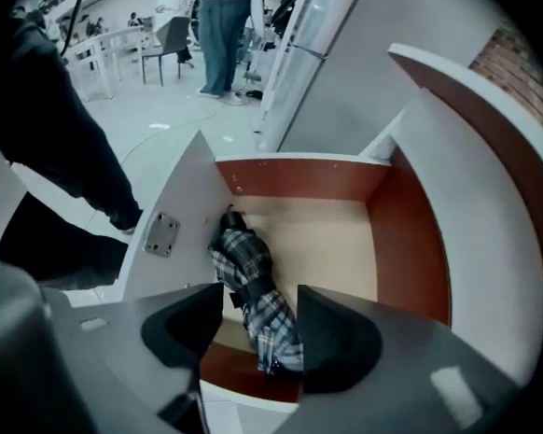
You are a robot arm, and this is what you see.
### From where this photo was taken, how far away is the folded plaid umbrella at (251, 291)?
17.6cm

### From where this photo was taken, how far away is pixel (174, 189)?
15.0cm

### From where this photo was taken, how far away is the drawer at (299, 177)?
22.7cm

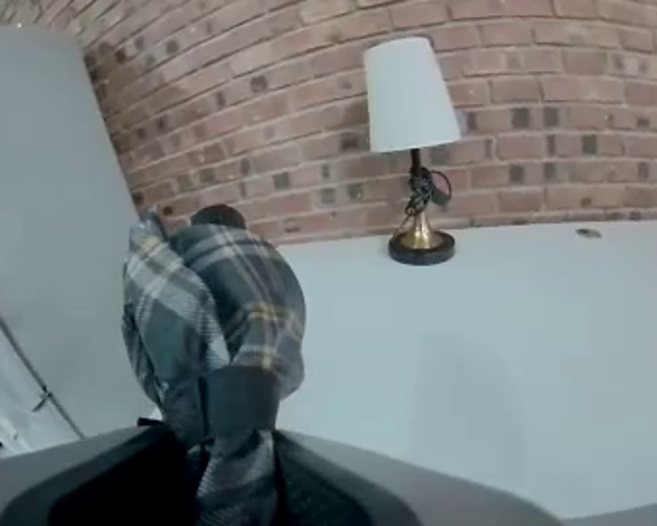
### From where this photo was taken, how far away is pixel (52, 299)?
41.5cm

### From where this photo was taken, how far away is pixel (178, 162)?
70.0cm

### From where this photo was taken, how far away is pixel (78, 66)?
49.8cm

